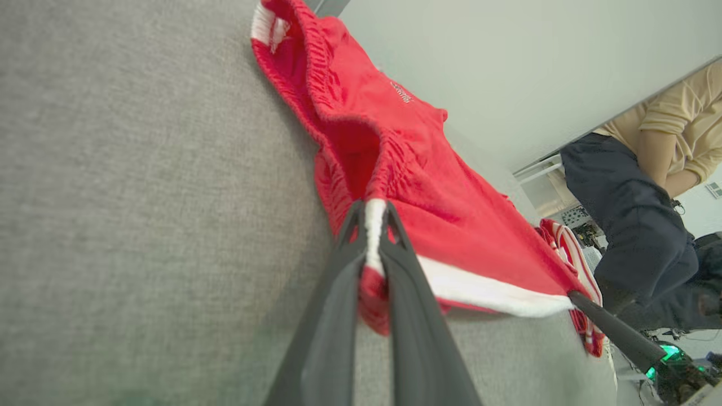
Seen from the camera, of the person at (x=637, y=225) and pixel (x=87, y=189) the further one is the person at (x=637, y=225).
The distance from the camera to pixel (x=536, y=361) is 9.3 inches.
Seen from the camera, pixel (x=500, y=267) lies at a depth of 8.4 inches.
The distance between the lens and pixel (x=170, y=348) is 3.2 inches.
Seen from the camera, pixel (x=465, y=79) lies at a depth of 28.7 inches.
